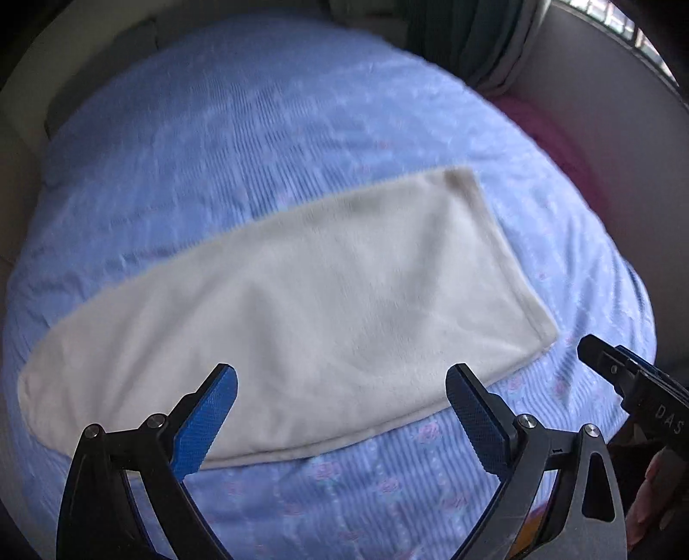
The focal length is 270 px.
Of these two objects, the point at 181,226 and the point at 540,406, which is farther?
the point at 181,226

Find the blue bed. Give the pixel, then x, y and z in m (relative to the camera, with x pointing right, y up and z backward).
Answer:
[267,129], at (-0.118, 0.268, -0.363)

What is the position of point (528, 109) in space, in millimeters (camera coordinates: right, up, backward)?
(860, 842, -756)

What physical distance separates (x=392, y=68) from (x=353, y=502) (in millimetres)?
778

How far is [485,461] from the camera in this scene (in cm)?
6.7

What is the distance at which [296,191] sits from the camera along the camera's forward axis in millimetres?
310

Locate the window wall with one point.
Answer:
(611, 94)

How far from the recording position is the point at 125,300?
26.3cm

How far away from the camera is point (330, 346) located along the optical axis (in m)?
0.241

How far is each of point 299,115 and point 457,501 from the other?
561 millimetres

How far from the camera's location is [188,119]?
41.4 cm

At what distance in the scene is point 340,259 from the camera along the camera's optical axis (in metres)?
0.269

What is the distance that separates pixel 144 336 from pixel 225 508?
0.701 ft

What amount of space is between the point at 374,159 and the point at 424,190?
3.28 inches

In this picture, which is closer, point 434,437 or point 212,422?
point 212,422

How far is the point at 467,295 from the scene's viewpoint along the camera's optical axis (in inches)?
9.83

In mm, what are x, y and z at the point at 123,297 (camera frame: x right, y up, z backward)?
(-284, -4, -265)

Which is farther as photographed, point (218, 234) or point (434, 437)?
point (218, 234)

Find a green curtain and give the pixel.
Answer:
[465,38]

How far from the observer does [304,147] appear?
0.337 m
